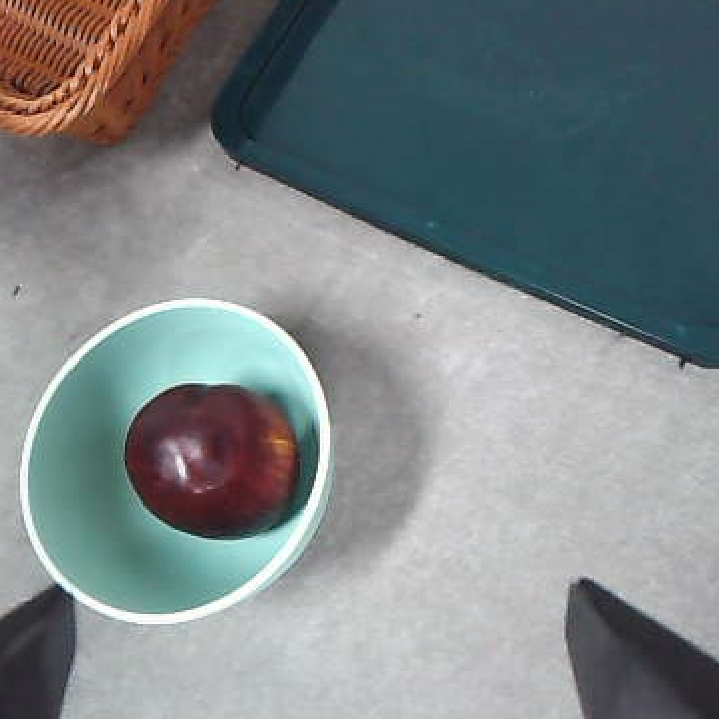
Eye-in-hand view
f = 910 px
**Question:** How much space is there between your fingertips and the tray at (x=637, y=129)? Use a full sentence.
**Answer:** The straight-line distance between the gripper tips and the tray at (x=637, y=129) is 31.1 cm.

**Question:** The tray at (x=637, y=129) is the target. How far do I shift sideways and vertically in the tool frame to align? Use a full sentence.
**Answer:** To line the gripper up with the tray at (x=637, y=129) in its own frame, it should move 12.9 cm to the right and 3.8 cm up.

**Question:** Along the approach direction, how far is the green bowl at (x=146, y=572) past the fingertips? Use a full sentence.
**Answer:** The approach-axis offset between the TCP and the green bowl is 20.2 cm.

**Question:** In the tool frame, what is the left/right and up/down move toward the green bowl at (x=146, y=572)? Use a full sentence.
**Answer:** The sideways and vertical offset from the gripper's axis to the green bowl at (x=146, y=572) is 6.9 cm to the left and 12.2 cm down.

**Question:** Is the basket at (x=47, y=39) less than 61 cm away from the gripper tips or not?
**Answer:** yes

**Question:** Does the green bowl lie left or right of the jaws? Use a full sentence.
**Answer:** To line up with the green bowl, the gripper must shift left.

